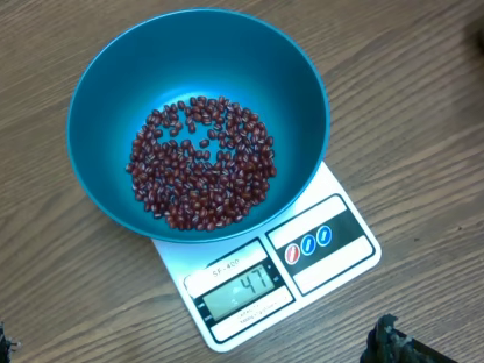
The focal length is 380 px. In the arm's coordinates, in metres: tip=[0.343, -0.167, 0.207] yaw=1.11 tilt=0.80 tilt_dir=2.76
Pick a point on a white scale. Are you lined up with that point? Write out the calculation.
White scale: pixel (249, 278)
Spot straight below the gripper: (212, 343)
Gap right in the image ≈ 0.028 m
Gap up in the image ≈ 0.046 m
Image right, in the arm's axes = (cos(yaw), sin(yaw)) = (cos(1.11), sin(1.11)) = (0.445, 0.896)
Image up, in the arm's axes = (-sin(yaw), cos(yaw)) = (-0.896, 0.445)
Move = gap right × image right + gap up × image up = 0.028 × (0.445, 0.896) + 0.046 × (-0.896, 0.445) = (-0.029, 0.046) m
New position = tip + move = (0.343, -0.167) + (-0.029, 0.046) = (0.314, -0.121) m
Distance to move = √((-0.029)² + 0.046²) = 0.054 m
Lined up (within 0.02 m)? 0.054 ≥ 0.02, so no
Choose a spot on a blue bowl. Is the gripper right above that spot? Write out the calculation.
Blue bowl: pixel (210, 52)
Spot straight below the gripper: (212, 343)
Gap right in the image ≈ 0.002 m
Gap up in the image ≈ 0.211 m
Image right, in the arm's axes = (cos(yaw), sin(yaw)) = (cos(1.11), sin(1.11)) = (0.445, 0.896)
Image up, in the arm's axes = (-sin(yaw), cos(yaw)) = (-0.896, 0.445)
Move = gap right × image right + gap up × image up = 0.002 × (0.445, 0.896) + 0.211 × (-0.896, 0.445) = (-0.188, 0.096) m
New position = tip + move = (0.343, -0.167) + (-0.188, 0.096) = (0.155, -0.071) m
Distance to move = √((-0.188)² + 0.096²) = 0.211 m
Lined up (within 0.02 m)? 0.211 ≥ 0.02, so no
